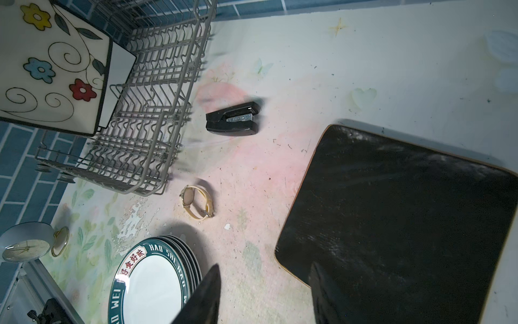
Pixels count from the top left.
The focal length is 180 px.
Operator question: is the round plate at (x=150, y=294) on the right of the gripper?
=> No
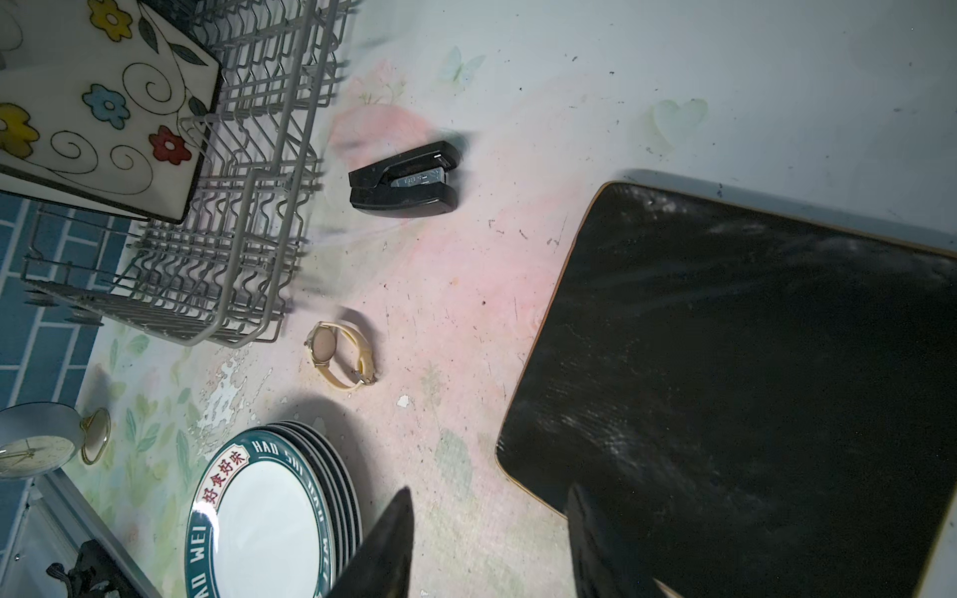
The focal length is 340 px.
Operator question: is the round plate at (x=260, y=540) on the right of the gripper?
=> No
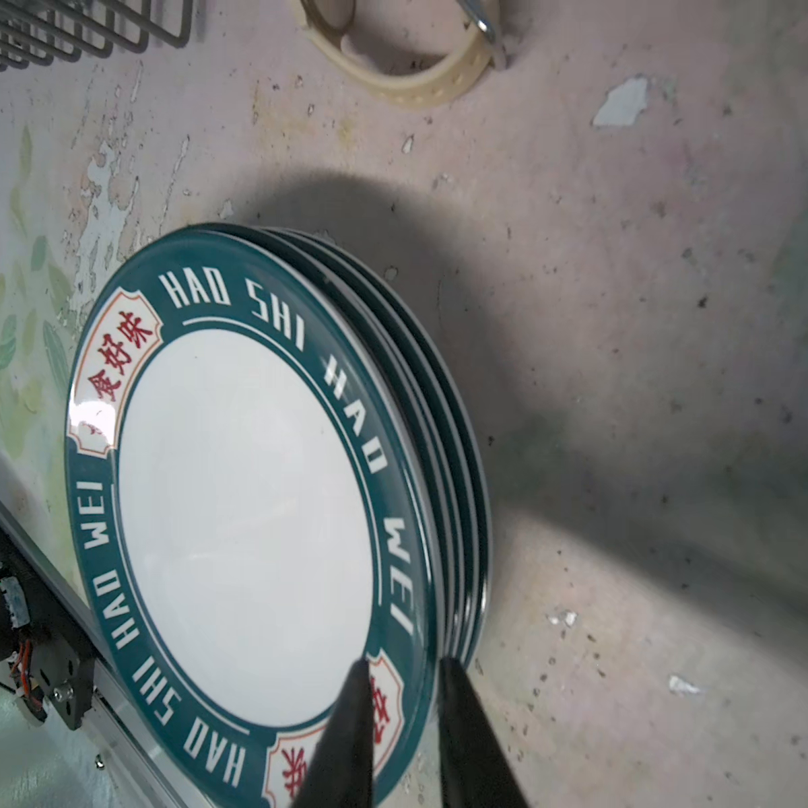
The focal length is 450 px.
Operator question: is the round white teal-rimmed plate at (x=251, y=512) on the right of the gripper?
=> No
